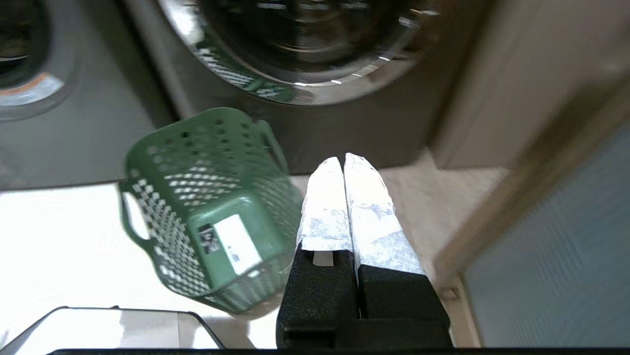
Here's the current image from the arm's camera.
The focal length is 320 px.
> Of the two, the spot at pixel (232, 124) and the spot at pixel (438, 239), which is closest to the camera?
the spot at pixel (232, 124)
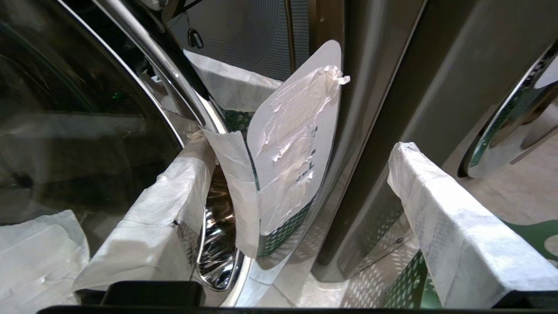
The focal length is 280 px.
> Of the two, the spot at pixel (501, 62) and the spot at pixel (452, 122), which is closest to the camera?
the spot at pixel (501, 62)
